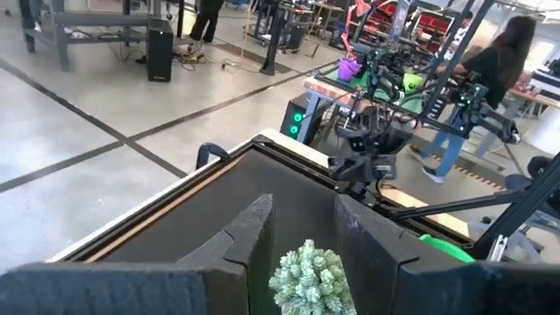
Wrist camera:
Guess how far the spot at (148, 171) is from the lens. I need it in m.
2.01 m
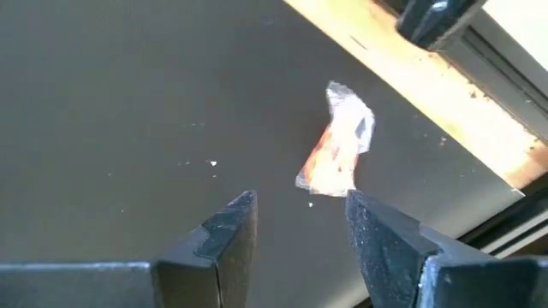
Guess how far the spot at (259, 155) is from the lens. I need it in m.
0.17 m
